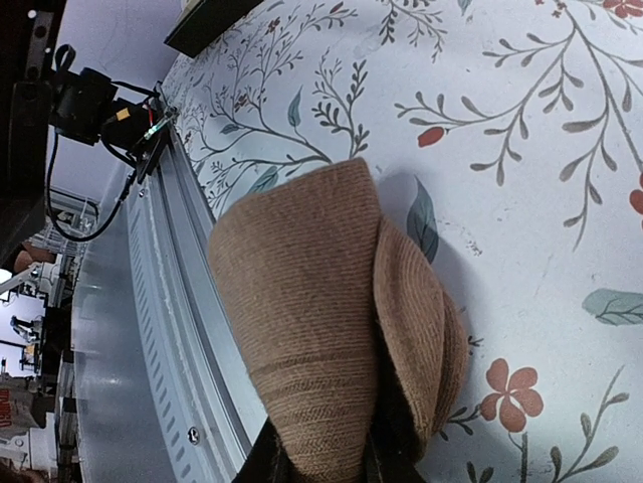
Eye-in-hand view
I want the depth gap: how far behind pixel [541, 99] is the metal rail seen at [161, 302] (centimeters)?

Approx. 14.5 cm

